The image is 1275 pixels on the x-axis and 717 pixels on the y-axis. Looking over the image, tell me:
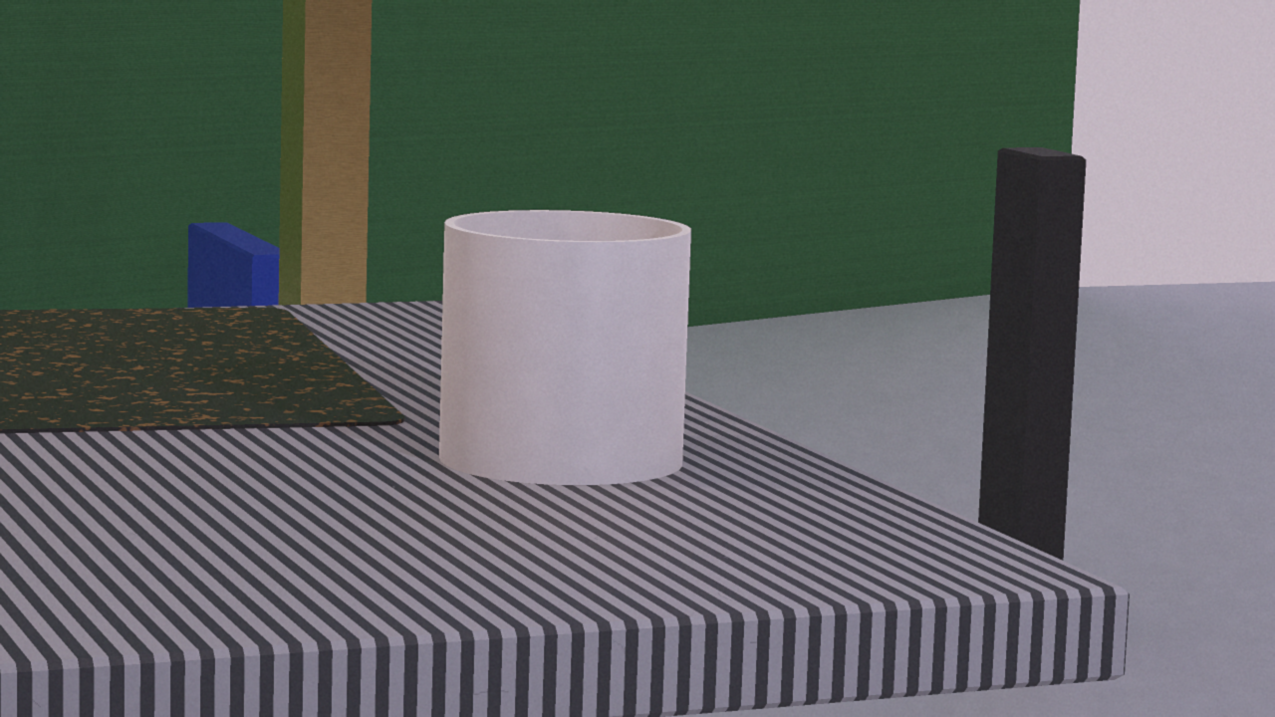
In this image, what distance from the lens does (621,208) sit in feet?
18.787

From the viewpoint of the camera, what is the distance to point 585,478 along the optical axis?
105.1cm

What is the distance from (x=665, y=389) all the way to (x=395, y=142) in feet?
14.231

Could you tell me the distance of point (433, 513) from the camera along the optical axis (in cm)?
100.1

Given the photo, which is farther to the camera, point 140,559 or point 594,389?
point 594,389

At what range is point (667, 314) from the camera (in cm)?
106.0

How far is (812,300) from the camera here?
19.974 ft

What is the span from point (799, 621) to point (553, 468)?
17.7 cm

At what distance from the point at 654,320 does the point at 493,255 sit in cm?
5.8

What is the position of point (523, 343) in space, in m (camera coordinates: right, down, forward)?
(-0.038, -0.005, 1.045)

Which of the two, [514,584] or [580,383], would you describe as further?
[580,383]

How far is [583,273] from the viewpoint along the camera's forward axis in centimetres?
103.9

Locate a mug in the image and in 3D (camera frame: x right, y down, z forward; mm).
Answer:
(564,347), at (-24, -4, 1043)

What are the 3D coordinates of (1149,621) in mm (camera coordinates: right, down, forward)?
(612, 315, 3775)

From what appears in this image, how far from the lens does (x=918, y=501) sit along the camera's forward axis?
3.425ft

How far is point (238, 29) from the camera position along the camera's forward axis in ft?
16.795

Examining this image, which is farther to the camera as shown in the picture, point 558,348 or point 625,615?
point 558,348

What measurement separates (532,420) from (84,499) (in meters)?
0.150
